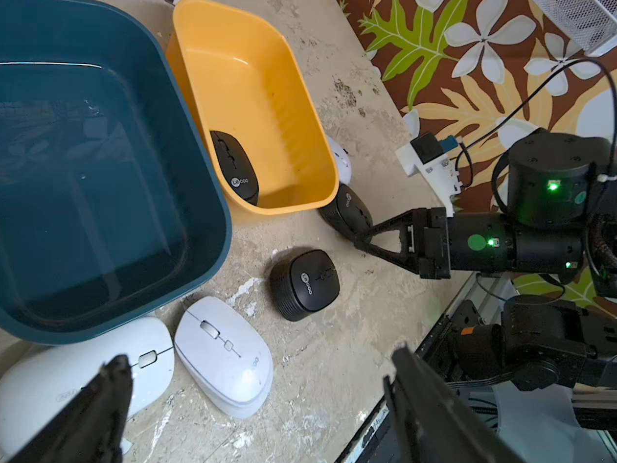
(1) Okay, and how long is the white mouse at pixel (x=224, y=353)?
Solution: About 9.4 cm
(2) Pick the farther one: the yellow bin or the dark blue plastic tub.
Solution: The yellow bin
(3) Estimate the distance from the camera to the white mouse at pixel (x=224, y=353).
Solution: About 26.5 cm
